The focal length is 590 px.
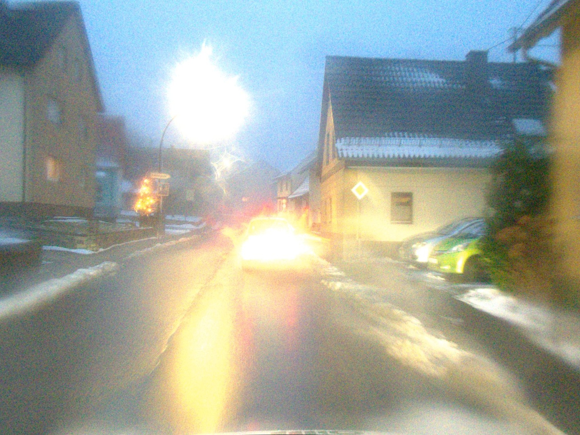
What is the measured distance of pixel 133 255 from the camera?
21404 millimetres

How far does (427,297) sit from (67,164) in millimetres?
23968

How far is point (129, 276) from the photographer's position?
15019 mm

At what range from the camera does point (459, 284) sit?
484 inches

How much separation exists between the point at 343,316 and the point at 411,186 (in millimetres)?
11030

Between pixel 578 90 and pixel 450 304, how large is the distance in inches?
163

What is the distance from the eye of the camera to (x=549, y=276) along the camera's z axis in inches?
350

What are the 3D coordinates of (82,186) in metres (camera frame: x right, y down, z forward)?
(-11.50, -1.63, 32.29)

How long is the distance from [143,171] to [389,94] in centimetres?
1786

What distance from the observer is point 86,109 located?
32.4m

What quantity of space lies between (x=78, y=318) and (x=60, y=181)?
22.2 m

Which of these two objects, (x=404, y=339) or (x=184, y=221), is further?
(x=184, y=221)

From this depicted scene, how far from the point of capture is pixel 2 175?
25.2 metres

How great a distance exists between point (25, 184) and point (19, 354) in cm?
2081

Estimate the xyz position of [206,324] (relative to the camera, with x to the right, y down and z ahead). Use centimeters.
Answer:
(-117, 143, 822)

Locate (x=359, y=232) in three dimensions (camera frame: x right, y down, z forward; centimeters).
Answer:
(224, 48, 1887)

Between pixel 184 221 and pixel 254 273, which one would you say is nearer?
pixel 254 273

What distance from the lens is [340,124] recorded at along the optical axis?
19837 mm

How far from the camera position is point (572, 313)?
279 inches

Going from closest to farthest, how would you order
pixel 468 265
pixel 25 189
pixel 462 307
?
1. pixel 462 307
2. pixel 468 265
3. pixel 25 189

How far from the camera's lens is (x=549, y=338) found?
705cm

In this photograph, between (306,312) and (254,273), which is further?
(254,273)

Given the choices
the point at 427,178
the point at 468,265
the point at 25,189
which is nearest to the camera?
the point at 468,265
